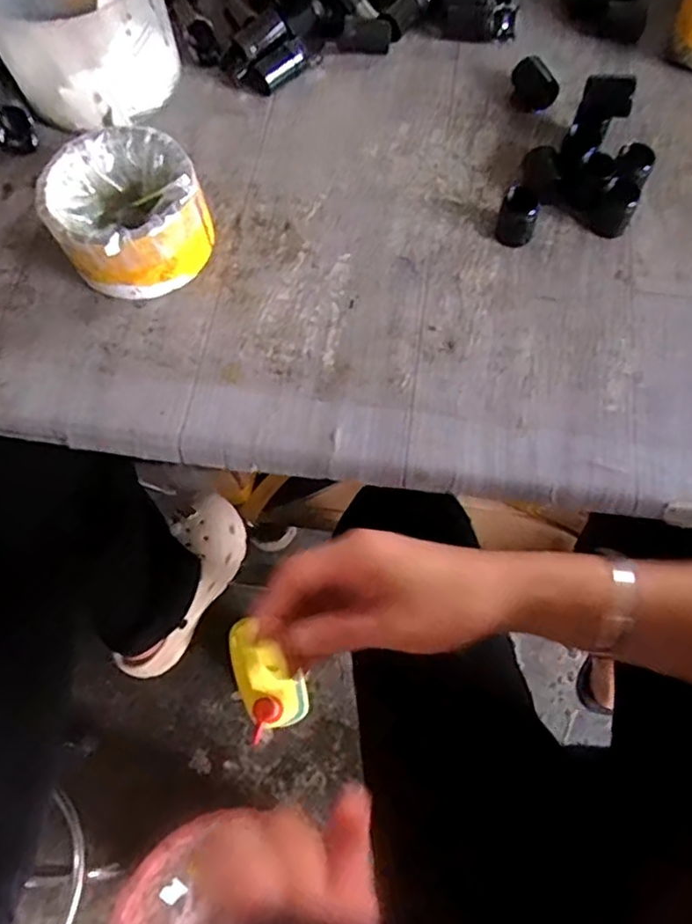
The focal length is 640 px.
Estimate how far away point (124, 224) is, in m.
0.349
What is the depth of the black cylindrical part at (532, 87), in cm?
43.6
